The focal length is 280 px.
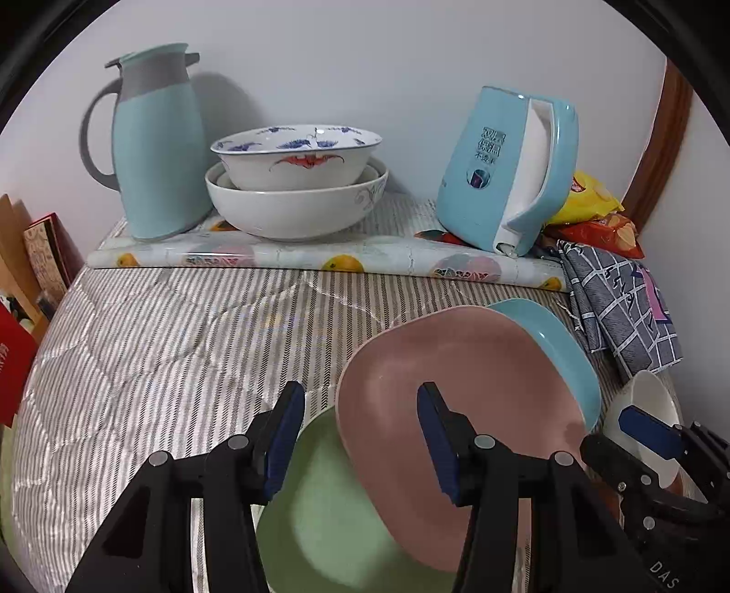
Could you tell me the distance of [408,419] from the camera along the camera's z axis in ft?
0.49

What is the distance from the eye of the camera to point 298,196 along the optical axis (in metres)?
0.20

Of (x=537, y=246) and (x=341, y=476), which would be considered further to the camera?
(x=537, y=246)

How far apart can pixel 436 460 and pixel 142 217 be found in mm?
367

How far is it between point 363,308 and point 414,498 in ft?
0.53

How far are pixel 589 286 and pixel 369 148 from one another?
0.28 m

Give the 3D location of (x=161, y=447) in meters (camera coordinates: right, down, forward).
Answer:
(-0.141, 0.092, 0.146)

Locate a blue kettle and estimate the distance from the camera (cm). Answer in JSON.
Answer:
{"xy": [510, 174], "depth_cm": 23.4}

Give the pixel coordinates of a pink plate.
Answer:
(458, 406)

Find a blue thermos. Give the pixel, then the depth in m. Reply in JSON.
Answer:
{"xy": [154, 150], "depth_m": 0.197}

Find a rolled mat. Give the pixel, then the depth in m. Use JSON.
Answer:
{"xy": [319, 262], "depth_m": 0.253}

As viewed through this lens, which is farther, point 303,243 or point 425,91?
point 425,91

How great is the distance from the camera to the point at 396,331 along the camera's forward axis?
15.7 cm

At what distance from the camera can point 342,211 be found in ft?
0.76

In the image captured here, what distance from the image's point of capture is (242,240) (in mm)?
253

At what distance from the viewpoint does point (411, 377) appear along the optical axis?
0.16 meters

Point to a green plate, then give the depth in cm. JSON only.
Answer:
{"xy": [337, 524], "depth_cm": 13.5}

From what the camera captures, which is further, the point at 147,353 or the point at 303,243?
the point at 303,243

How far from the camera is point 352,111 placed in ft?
1.00

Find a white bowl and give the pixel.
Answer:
(652,410)

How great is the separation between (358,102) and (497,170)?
204 millimetres

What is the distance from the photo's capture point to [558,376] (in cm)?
14.9

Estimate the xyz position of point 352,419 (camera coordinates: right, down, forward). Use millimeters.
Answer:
(-4, 49, 130)
